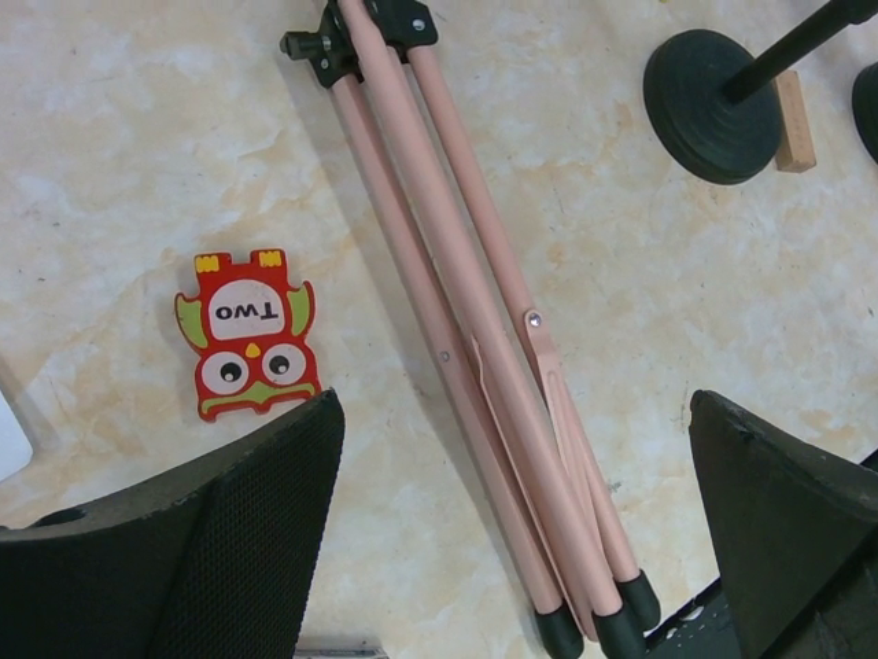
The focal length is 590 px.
Should the photographer's focus distance for the wooden block at pixel x=796, y=150 be set nearer or farther compared with that for the red owl toy?
A: nearer B: farther
B
Rotate this picture by 180°. Which side is the red owl toy on relative to the wooden block at pixel x=796, y=150, left or right?
A: right B: left
A
To fix the centring error on the red owl toy, should the camera be rotated right or left?
A: right B: left
B
Does the red owl toy fail to be nearer the camera than the wooden block at pixel x=796, y=150?
A: no B: yes
A
